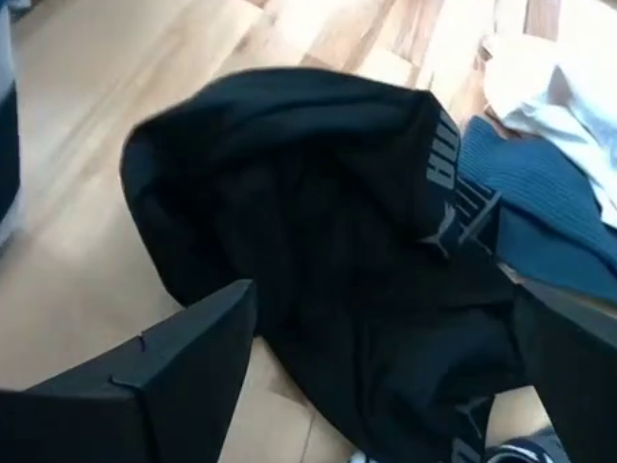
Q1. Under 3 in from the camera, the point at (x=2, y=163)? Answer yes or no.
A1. No.

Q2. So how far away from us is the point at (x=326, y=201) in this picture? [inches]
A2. 8.4 in.

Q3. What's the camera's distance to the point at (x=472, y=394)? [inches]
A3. 8.8 in.

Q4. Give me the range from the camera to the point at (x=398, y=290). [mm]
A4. 239 mm.

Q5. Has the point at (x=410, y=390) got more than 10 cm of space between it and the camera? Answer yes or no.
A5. Yes.

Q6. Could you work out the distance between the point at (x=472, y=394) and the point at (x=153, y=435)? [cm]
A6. 20.1 cm.

